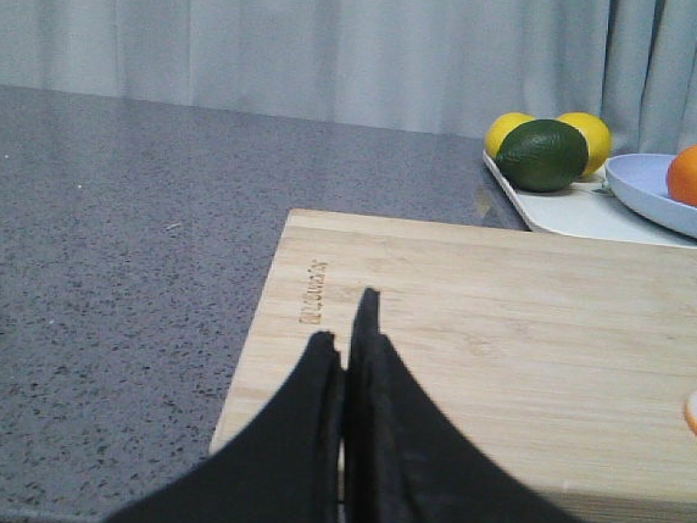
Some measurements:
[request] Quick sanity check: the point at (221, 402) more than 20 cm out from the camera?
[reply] Yes
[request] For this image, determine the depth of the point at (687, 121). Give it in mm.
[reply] About 764 mm
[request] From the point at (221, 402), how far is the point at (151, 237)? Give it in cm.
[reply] About 17.9 cm
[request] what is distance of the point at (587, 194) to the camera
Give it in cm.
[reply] About 56.9 cm
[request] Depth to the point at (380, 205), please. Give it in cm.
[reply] About 49.3 cm
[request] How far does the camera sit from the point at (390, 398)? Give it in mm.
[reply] About 94 mm
